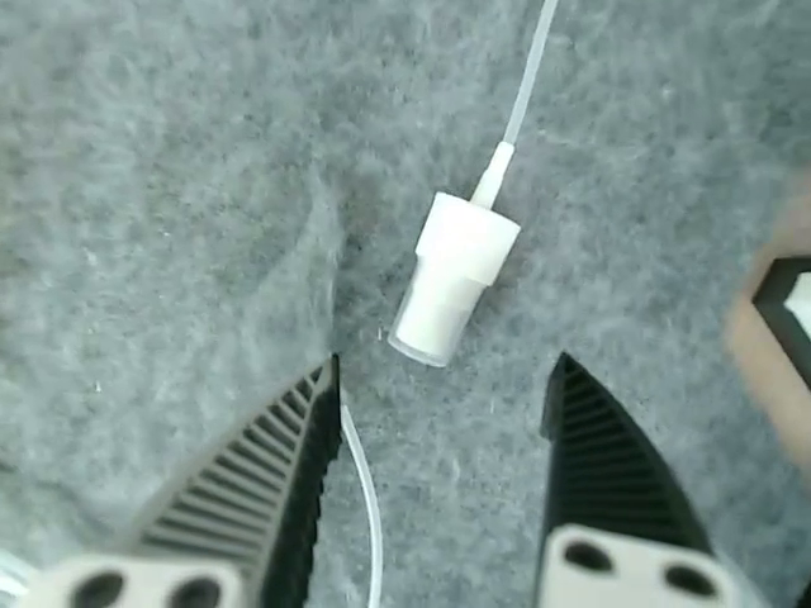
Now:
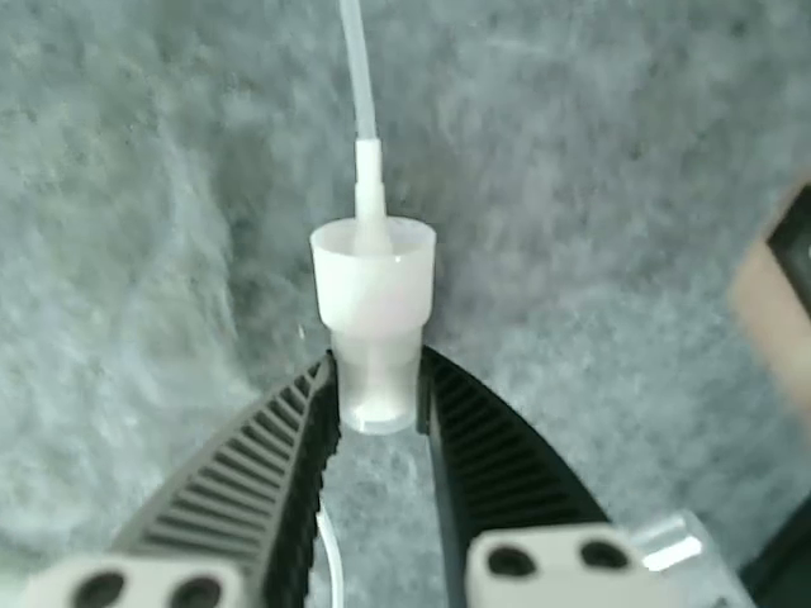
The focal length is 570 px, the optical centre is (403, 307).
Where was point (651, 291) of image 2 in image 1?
[660, 328]
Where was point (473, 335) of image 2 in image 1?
[516, 352]
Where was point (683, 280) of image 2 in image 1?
[685, 321]
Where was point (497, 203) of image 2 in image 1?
[540, 246]
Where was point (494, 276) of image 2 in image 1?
[535, 303]
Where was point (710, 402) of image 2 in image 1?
[716, 436]
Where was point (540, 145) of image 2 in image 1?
[573, 206]
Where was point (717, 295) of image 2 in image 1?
[714, 336]
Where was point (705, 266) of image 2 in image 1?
[701, 311]
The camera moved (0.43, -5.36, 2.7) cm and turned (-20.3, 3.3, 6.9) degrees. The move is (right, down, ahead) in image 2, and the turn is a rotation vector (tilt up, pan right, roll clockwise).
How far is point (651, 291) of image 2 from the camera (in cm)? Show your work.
Same point in image 1: (660, 328)
Lens distortion: small
Corrected for the turn = (660, 328) rotated by (20.3, -3.3, -6.9) degrees = (624, 91)
Shift in y = 91 - 291 = -200 px
Pixels from centre = 91 - 307 = -216 px
Depth = (focal length × move down - pixels from centre × move ahead) / shift = (570 × (-5.36) - (-216) × 2.7) / (-200) = (-3055.2 - (-583.2)) / (-200) = -2472 / (-200) = 12.4 cm
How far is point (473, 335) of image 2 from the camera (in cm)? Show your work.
Same point in image 1: (516, 352)
Lens distortion: small
Corrected for the turn = (516, 352) rotated by (20.3, -3.3, -6.9) degrees = (478, 134)
Shift in y = 134 - 335 = -201 px
Pixels from centre = 134 - 307 = -173 px
Depth = (focal length × move down - pixels from centre × move ahead) / shift = (570 × (-5.36) - (-173) × 2.7) / (-201) = (-3055.2 - (-467.1)) / (-201) = -2588.1 / (-201) = 12.9 cm
